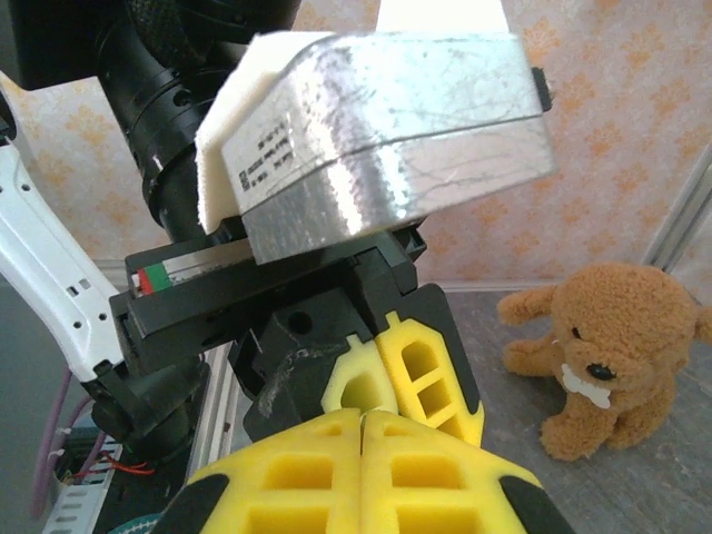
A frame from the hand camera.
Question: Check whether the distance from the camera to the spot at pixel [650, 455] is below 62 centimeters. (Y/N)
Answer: Y

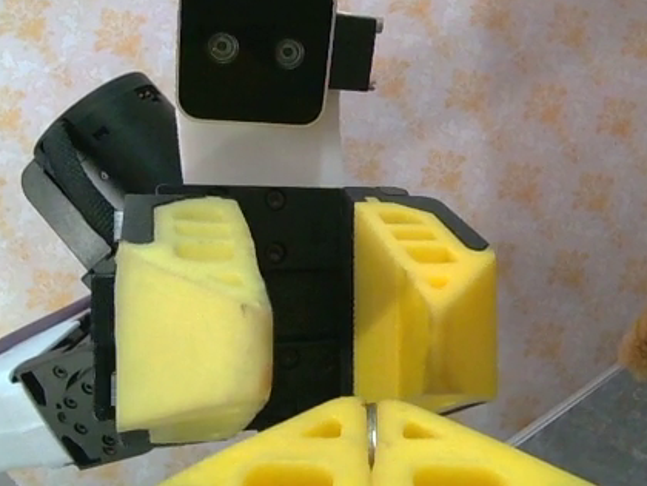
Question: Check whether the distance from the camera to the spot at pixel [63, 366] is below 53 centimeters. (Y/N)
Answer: Y

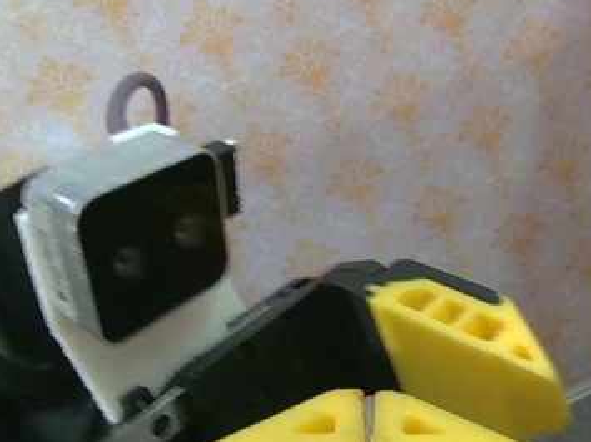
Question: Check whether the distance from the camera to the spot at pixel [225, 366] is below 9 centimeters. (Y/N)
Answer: N

